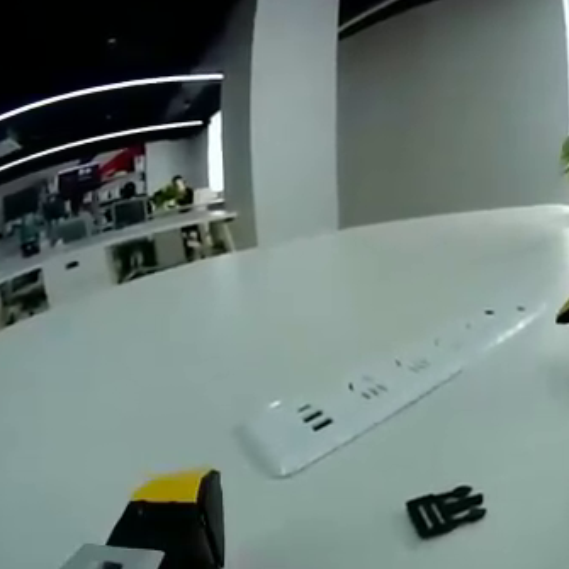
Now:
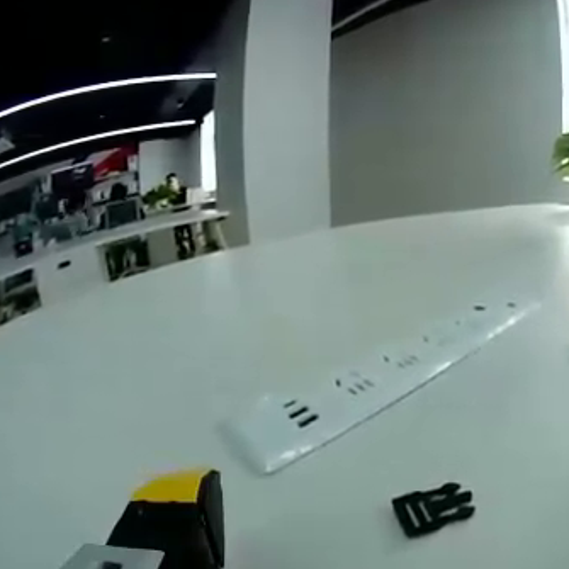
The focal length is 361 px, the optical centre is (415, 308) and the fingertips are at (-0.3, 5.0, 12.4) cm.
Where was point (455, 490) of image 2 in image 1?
[467, 493]
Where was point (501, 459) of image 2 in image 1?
[512, 461]
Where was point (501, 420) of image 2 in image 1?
[512, 424]
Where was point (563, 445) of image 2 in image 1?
out of view
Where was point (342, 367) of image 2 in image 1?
[354, 372]
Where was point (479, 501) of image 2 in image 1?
[490, 504]
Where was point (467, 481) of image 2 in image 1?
[478, 484]
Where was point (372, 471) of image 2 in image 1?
[386, 474]
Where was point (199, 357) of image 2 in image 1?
[210, 361]
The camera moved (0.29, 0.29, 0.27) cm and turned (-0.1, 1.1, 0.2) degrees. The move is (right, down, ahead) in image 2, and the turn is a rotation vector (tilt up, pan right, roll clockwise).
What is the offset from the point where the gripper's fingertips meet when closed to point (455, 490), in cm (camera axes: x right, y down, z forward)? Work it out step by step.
In image 1: (467, 493)
Lens distortion: too large to triangulate
Depth ≈ 14.5 cm
Right of the camera ≈ 1.8 cm
Down from the camera ≈ 8.1 cm
From the fingertips = (right, down, depth) - fingertips = (1.8, 8.1, 14.5) - (-0.3, 5.0, 12.4) = (2.1, 3.1, 2.1) cm
Between the fingers? no
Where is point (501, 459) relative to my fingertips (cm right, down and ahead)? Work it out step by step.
In image 1: (512, 461)
Lens distortion: too large to triangulate
Depth ≈ 16.5 cm
Right of the camera ≈ 4.3 cm
Down from the camera ≈ 7.5 cm
From the fingertips = (right, down, depth) - fingertips = (4.3, 7.5, 16.5) - (-0.3, 5.0, 12.4) = (4.6, 2.5, 4.1) cm
Between the fingers? no
